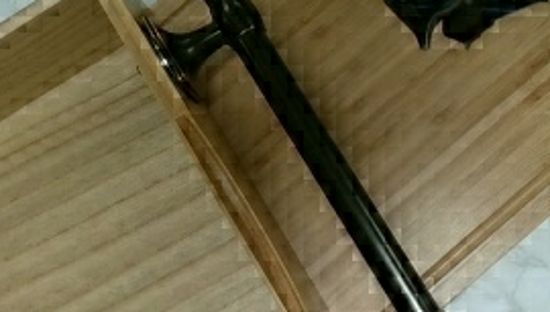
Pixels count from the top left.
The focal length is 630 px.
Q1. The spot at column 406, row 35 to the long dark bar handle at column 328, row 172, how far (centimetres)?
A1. 12.7 cm.

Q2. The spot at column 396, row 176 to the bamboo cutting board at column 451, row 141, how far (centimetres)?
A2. 4.4 cm.

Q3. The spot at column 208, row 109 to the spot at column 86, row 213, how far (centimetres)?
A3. 11.1 cm.

